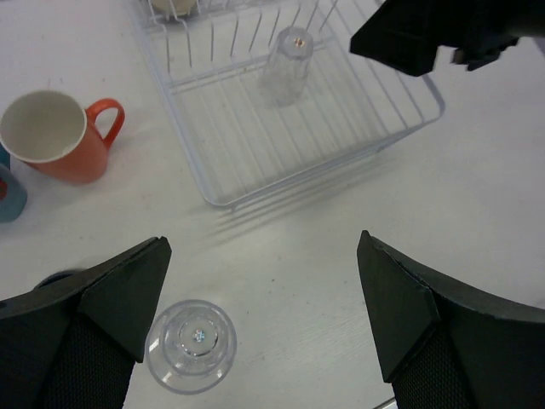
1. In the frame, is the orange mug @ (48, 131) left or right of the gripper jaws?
left
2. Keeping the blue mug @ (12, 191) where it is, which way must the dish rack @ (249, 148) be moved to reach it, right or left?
left
